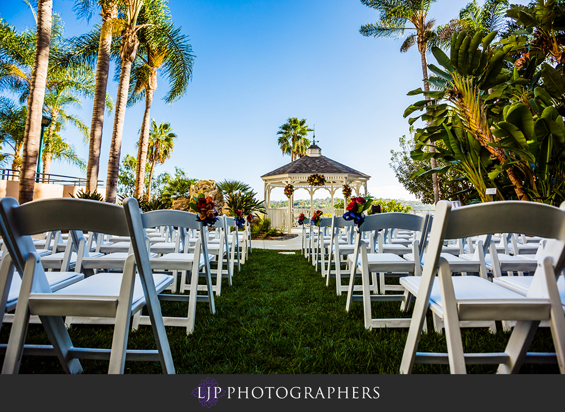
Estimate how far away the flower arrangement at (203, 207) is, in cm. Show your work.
Edges: (193, 196), (210, 226)
Actual size ≈ 31.4 cm
Size in the image = √((210 − 193)² + (226 − 196)²) = 34 px
Focal length ≈ 270 px
Distance = focal length × actual size ÷ size in the image = 270 × 31.4 ÷ 34 = 249.4 cm
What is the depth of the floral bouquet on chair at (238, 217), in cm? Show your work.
Edges: (236, 208), (241, 227)
Actual size ≈ 37.3 cm
Size in the image = √((241 − 236)² + (227 − 208)²) = 20 px
Distance = focal length × actual size ÷ size in the image = 270 × 37.3 ÷ 20 = 503.6 cm
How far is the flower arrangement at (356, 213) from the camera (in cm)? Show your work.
Edges: (372, 196), (358, 227)
Actual size ≈ 29.8 cm
Size in the image = √((372 − 358)² + (227 − 196)²) = 34 px
Distance = focal length × actual size ÷ size in the image = 270 × 29.8 ÷ 34 = 236.6 cm
